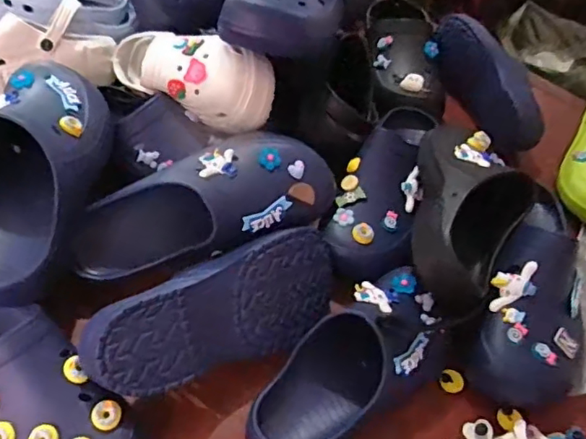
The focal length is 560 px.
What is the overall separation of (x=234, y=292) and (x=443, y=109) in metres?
0.460

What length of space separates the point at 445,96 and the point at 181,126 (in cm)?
39.2

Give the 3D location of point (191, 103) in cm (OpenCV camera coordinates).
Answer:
(-12.3, -14.1, 67.3)

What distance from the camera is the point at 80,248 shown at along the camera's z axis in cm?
59.0

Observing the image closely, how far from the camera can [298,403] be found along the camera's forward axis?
0.535m

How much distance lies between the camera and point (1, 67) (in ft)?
2.268

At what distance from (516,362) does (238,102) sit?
0.403 meters

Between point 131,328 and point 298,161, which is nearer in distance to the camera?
point 131,328

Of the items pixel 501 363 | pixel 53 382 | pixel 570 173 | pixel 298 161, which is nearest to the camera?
pixel 53 382

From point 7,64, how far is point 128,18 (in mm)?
205

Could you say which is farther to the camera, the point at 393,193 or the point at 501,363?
the point at 393,193

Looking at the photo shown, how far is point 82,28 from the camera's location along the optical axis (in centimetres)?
80.1

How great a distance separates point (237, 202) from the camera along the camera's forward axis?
583mm

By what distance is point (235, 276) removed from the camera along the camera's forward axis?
0.532 m

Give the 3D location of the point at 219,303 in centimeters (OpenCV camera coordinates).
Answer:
(-7.0, 7.9, 51.9)

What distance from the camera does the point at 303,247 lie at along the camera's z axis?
0.583 metres

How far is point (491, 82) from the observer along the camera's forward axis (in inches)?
31.06

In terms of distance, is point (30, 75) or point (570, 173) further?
point (570, 173)

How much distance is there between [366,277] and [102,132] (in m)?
0.335

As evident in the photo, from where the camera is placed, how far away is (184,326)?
0.495 m

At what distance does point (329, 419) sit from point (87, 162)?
352 mm

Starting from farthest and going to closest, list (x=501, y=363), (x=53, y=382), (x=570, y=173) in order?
1. (x=570, y=173)
2. (x=501, y=363)
3. (x=53, y=382)

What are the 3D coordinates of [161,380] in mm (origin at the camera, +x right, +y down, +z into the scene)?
(-115, 141, 478)
